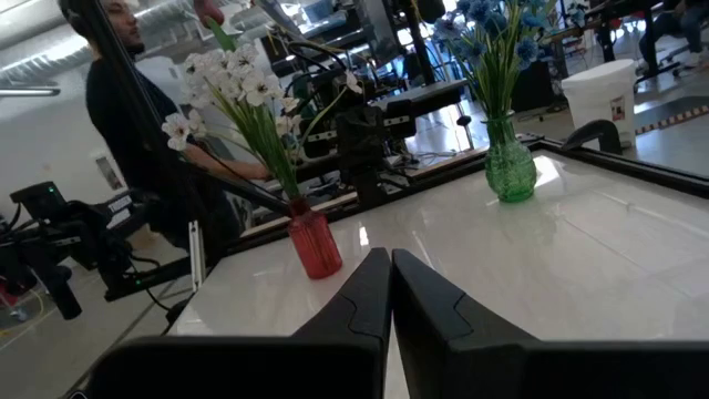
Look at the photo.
Q: I'm curious how long the green vase at <511, 170> is.
A: roughly 5.0 inches
Q: Work out how far the green vase at <511, 170> is from the camera's viewpoint.
A: roughly 21.0 inches
